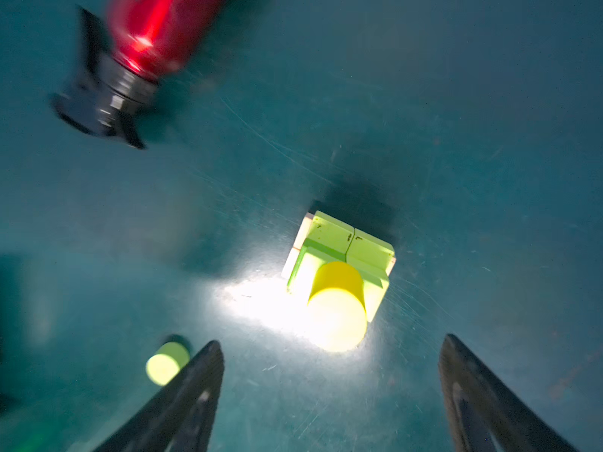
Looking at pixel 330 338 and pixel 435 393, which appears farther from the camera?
pixel 435 393

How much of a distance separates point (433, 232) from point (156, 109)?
233mm

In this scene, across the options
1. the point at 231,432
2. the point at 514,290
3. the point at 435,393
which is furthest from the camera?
the point at 231,432

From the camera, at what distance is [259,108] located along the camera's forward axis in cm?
18.9

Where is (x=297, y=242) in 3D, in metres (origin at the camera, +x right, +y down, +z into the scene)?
(-0.002, 0.011, 0.193)

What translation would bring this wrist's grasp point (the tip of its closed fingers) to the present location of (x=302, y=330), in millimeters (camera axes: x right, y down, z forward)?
(-6, 41, 133)

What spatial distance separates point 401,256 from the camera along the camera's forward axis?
0.20 meters

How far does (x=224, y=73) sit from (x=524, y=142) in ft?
0.72

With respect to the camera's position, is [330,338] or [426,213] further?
[426,213]

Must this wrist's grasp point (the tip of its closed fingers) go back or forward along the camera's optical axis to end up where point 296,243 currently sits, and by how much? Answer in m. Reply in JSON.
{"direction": "forward", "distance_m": 0.097}

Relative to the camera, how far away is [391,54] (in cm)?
16.4

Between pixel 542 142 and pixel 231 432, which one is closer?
pixel 542 142

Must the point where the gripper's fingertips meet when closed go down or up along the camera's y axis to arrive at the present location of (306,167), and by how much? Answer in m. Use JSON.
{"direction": "up", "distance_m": 0.087}

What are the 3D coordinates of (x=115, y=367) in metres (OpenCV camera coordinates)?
(-0.180, 0.128, 0.277)

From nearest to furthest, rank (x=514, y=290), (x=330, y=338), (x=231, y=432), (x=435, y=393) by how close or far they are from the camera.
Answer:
(x=330, y=338), (x=514, y=290), (x=435, y=393), (x=231, y=432)

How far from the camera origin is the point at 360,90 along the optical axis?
17.3 cm

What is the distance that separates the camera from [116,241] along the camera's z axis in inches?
9.47

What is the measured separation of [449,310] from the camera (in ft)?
0.66

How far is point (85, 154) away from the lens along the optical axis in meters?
0.23

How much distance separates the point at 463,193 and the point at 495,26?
0.10m

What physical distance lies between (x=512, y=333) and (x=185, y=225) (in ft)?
0.92

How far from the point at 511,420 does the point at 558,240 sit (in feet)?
0.60

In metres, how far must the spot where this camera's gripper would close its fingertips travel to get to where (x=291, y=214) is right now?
0.12

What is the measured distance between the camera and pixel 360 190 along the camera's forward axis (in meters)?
0.19

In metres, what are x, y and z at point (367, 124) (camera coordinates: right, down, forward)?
(0.048, -0.070, 0.178)

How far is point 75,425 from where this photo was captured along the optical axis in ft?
1.01

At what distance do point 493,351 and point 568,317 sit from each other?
0.200ft
